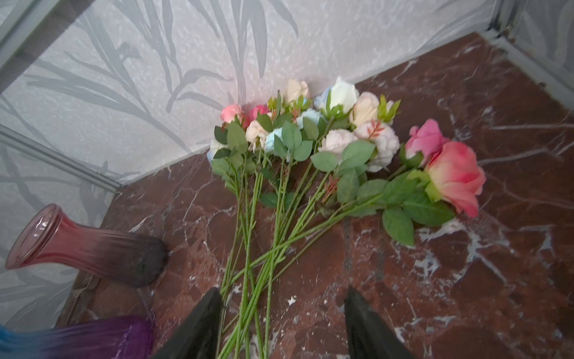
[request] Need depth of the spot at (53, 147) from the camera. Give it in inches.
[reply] I'd estimate 25.5 inches.
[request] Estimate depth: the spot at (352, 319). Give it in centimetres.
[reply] Its depth is about 8.1 centimetres.
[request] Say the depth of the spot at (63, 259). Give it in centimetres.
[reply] Looks like 33.6 centimetres.
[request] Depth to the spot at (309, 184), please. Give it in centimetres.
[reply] Roughly 36.8 centimetres from the viewpoint.
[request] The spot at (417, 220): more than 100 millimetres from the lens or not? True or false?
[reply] True
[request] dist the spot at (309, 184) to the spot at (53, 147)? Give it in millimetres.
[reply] It's about 834 millimetres.
